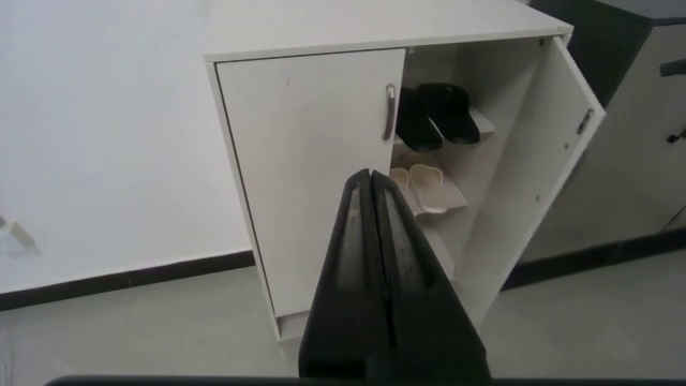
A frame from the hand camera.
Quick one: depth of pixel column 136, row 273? Approx. 887 mm.
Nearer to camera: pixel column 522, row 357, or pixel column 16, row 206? Pixel column 16, row 206.
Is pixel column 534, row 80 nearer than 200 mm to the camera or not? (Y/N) N.
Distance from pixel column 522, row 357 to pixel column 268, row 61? Approx. 877 mm.
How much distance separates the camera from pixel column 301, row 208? Approx. 537 mm.
